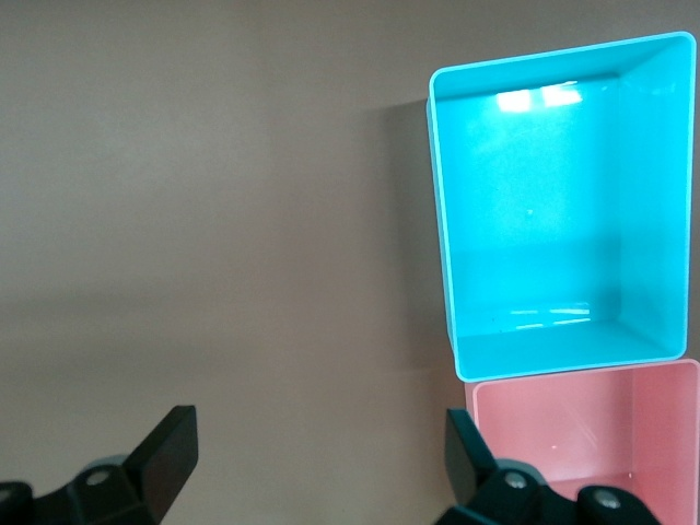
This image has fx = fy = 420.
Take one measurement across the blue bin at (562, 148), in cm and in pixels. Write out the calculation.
True size ≈ 31.8 cm
Opposite edges: (558, 51), (588, 366)
Size in the image = √((588 - 558)² + (366 - 51)²) = 316 px
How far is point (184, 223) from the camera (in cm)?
52.5
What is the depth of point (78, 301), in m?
0.550
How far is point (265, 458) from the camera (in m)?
0.591
